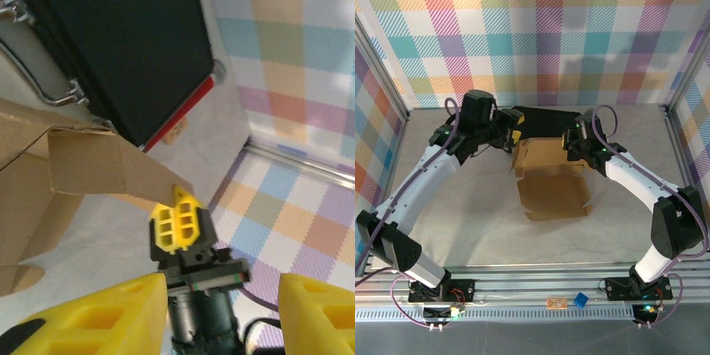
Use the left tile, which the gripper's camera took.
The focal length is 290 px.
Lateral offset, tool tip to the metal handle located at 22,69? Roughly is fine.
20 centimeters left, roughly.
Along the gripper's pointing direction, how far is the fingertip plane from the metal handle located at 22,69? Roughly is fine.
Approx. 24 centimeters.
